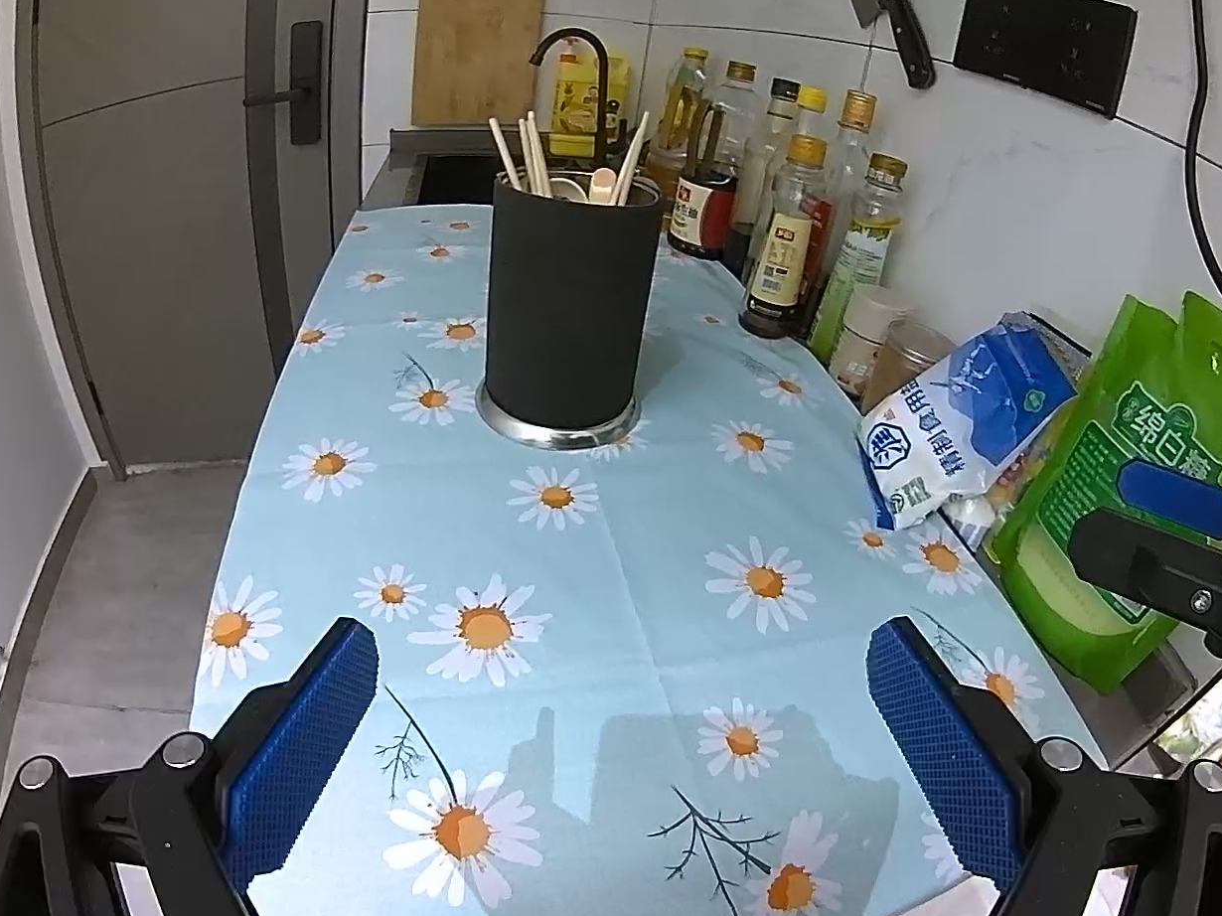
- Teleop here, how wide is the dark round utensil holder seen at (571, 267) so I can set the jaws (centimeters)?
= 10.0
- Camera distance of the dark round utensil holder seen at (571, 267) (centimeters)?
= 33.8
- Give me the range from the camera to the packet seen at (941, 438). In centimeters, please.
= 39.9
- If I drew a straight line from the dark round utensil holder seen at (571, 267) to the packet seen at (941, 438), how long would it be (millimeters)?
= 279
